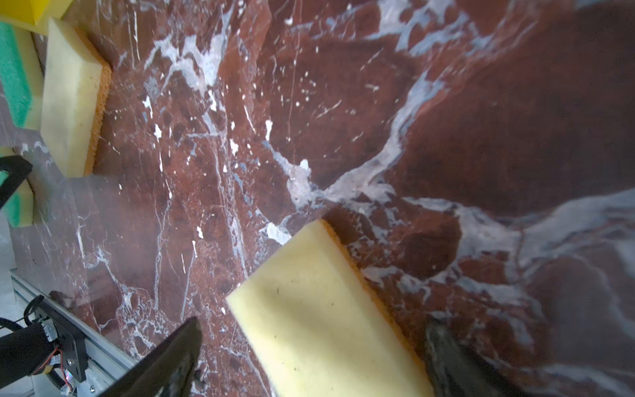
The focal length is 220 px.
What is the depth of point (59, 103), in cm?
20.6
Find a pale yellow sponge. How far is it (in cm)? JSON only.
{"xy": [329, 343], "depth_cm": 9.7}
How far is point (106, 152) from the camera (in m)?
0.22
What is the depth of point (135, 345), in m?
0.24
